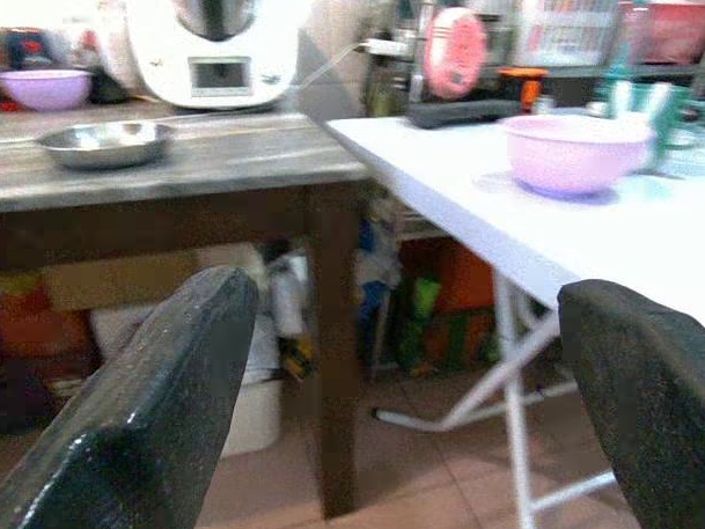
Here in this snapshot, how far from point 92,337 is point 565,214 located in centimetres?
107.5

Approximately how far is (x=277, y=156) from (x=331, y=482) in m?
0.61

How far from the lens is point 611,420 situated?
3.20 inches

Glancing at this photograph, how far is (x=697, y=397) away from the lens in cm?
6.0

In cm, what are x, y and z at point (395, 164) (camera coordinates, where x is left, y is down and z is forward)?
(-5.4, -12.9, 60.1)

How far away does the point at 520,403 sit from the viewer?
77.8 cm

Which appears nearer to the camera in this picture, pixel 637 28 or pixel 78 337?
pixel 637 28

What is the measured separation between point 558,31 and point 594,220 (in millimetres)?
704

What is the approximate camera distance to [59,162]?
0.54 meters

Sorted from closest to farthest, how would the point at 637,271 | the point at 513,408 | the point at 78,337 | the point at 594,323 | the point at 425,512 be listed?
the point at 594,323, the point at 637,271, the point at 513,408, the point at 425,512, the point at 78,337

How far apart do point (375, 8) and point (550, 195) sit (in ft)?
2.35

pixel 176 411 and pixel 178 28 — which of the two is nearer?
pixel 176 411

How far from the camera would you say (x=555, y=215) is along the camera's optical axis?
428 millimetres

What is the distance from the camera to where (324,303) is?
680 millimetres

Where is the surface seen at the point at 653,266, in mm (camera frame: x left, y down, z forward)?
(-217, 1, 333)

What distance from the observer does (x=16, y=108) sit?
2.953 feet

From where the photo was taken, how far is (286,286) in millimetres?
1094

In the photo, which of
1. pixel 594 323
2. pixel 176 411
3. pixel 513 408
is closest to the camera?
pixel 176 411

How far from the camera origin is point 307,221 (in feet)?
2.01

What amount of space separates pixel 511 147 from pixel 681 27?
865mm

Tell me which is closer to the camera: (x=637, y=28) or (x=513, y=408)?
(x=513, y=408)

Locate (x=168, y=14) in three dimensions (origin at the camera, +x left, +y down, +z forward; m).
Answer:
(0.346, -0.470, 0.874)

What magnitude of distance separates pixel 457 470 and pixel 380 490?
179mm
